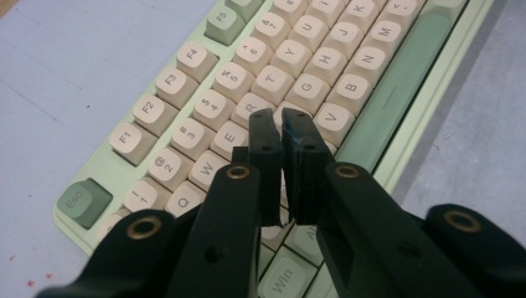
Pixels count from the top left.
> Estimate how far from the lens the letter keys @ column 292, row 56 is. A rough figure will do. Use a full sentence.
From where the picture was taken, the letter keys @ column 292, row 56 is about 14 cm away.
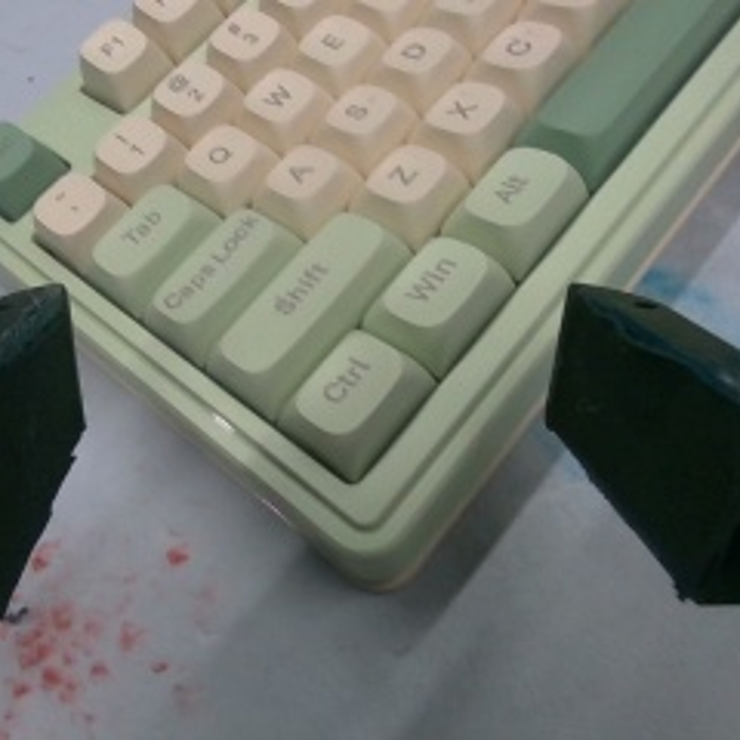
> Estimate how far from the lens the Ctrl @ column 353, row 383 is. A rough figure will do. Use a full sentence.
From where the picture was taken, the Ctrl @ column 353, row 383 is about 11 cm away.
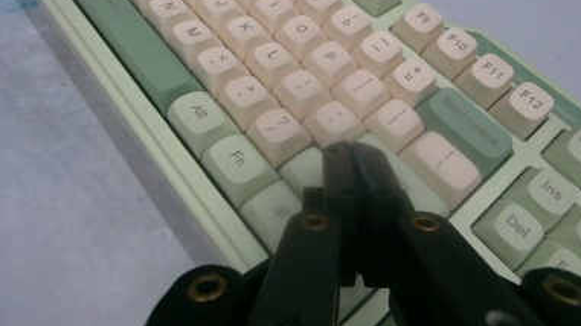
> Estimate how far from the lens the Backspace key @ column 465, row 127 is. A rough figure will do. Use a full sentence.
From where the picture was taken, the Backspace key @ column 465, row 127 is about 12 cm away.
